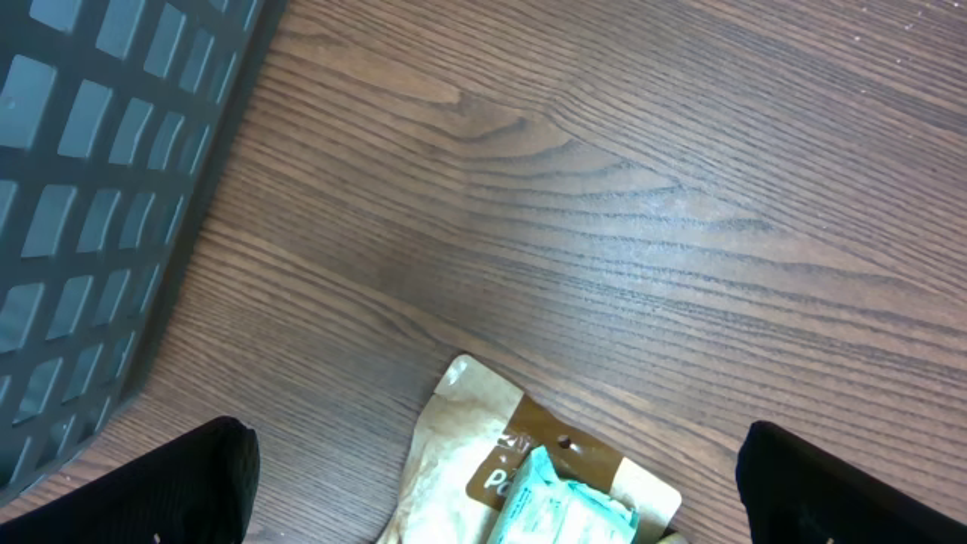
Am I, at my fingertips, closer than 100 millimetres to the beige pouch @ column 481, row 423? Answer yes or no.
Answer: no
